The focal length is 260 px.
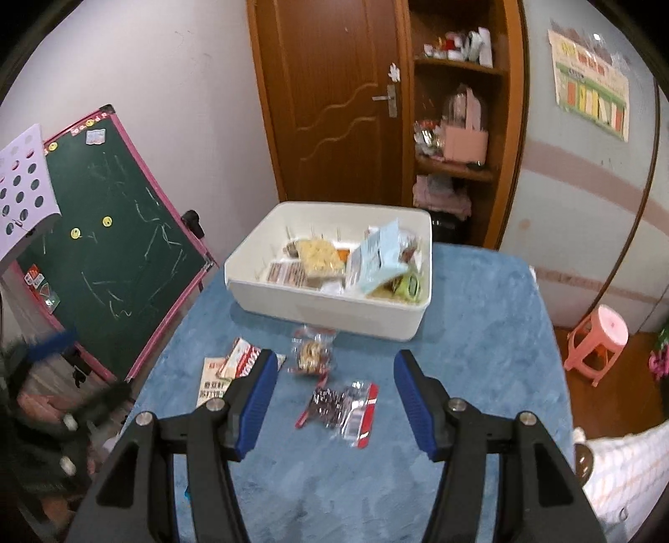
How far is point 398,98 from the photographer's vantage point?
1.066 meters

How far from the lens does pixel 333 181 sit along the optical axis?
5.097ft

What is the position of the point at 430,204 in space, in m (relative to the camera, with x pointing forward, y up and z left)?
(1.082, 0.387, -0.440)

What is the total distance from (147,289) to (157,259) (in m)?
0.094

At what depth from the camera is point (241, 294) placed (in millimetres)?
382

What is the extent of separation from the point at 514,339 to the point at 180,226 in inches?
34.96

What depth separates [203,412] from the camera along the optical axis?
69 millimetres

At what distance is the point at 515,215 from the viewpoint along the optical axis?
29.56 inches

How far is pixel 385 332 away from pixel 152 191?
754mm

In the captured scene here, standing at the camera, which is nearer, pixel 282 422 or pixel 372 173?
pixel 282 422

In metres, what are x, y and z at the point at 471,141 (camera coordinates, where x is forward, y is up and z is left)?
(0.751, 0.554, -0.515)

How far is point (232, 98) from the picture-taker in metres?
1.008

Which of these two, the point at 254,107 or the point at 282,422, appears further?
the point at 254,107

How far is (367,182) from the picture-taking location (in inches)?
59.15

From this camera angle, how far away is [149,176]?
57.0 centimetres

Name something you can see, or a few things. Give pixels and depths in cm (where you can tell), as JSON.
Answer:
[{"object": "clear nut packet", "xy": [312, 353]}, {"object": "dark red-edged packet", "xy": [341, 407], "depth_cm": 28.7}, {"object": "blue table", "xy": [481, 343], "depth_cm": 33.3}, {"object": "pink easel", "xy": [113, 234]}, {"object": "white bin", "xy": [335, 305], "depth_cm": 33.2}, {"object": "pink stool", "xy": [598, 343]}]

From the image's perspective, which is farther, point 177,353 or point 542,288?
point 542,288

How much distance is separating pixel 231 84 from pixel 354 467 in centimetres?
158.2
